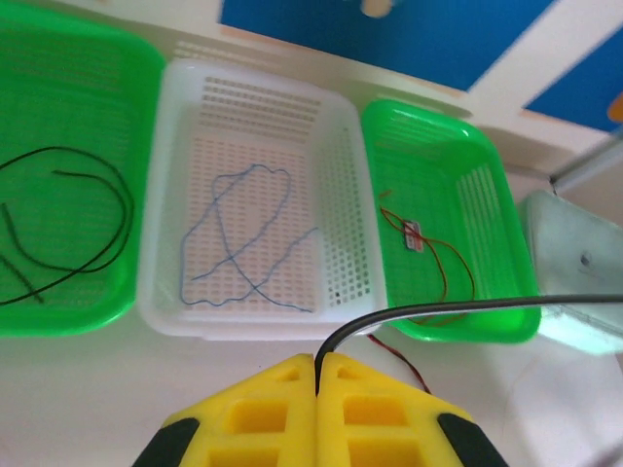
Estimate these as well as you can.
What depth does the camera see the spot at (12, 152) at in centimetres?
45.4
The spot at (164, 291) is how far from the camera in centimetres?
40.5
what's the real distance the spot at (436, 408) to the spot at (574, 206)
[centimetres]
77.4
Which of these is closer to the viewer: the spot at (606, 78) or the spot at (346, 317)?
spot at (346, 317)
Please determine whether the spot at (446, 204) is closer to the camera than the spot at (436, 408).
Nope.
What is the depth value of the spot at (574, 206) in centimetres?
68.7
